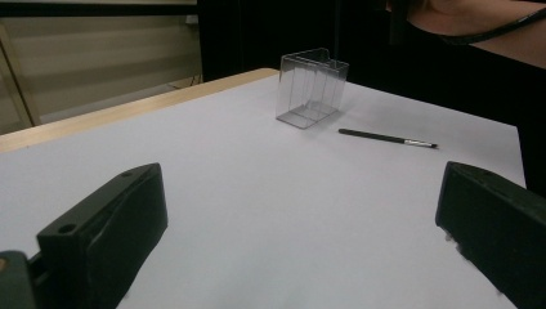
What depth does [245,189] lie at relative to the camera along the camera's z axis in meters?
0.30

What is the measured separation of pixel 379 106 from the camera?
1.840 ft

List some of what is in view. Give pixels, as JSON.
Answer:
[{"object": "clear box", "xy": [310, 88]}]

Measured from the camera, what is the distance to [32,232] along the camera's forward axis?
226mm

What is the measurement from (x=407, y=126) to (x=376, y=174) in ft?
0.62

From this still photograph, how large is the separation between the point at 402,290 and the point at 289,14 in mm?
1212

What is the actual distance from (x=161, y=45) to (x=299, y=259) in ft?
5.51

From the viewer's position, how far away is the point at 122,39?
1.41 meters

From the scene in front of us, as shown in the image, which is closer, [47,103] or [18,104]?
[18,104]

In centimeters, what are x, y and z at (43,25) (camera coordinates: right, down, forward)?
(-94.7, -53.4, 114.2)

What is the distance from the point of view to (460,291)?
220 millimetres

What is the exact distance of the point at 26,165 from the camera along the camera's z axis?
29.7cm

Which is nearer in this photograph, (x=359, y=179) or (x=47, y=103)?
(x=359, y=179)

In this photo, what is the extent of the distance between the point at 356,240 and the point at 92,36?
5.016 ft

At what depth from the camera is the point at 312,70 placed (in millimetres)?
391

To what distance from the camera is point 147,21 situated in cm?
147.6

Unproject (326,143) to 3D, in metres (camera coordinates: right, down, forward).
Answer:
(0.077, -0.017, 0.409)

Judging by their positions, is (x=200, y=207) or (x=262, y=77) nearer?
(x=200, y=207)
